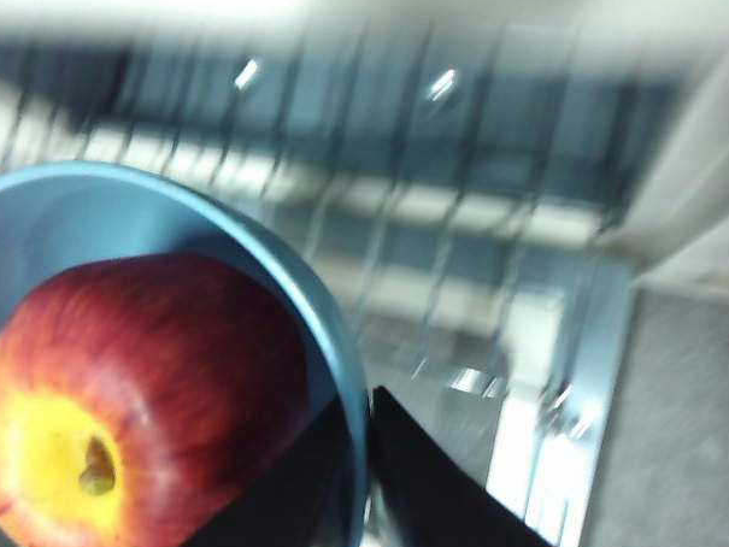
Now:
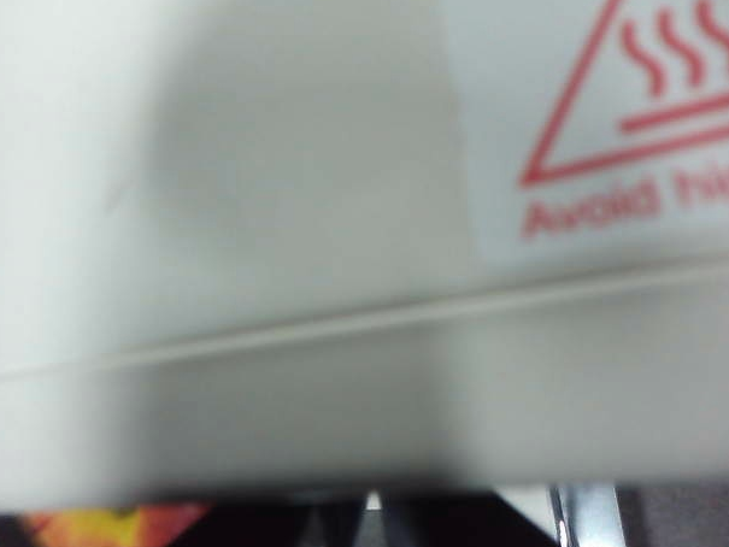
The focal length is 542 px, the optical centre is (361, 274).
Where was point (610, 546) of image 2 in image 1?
[588, 402]
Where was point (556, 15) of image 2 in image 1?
out of view
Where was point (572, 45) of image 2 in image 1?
out of view
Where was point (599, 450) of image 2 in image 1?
out of view
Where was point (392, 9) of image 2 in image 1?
out of view
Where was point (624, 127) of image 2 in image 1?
out of view
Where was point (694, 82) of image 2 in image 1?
out of view
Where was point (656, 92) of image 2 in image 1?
out of view
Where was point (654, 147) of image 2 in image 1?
out of view
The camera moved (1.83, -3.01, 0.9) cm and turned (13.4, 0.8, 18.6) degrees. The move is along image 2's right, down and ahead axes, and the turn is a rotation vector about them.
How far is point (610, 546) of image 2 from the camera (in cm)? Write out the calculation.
In image 1: (588, 402)
Lens distortion: small
With the camera's turn undone = (588, 402) rotated by (-13.4, -0.8, -18.6) degrees = (647, 456)
Parallax in y = 456 - 546 = -90 px
Pixels from centre = 456 - 274 = 182 px
Depth = (focal length * move down - pixels from centre * move ahead) / parallax = (542 * (-3.01) - 182 * 0.9) / (-90) = (-1631.42 - 163.8) / (-90) = -1795.22 / (-90) = 19.9 cm
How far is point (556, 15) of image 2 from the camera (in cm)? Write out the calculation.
In image 1: out of view, so can't triangulate
Depth by eye: about 7.2 cm
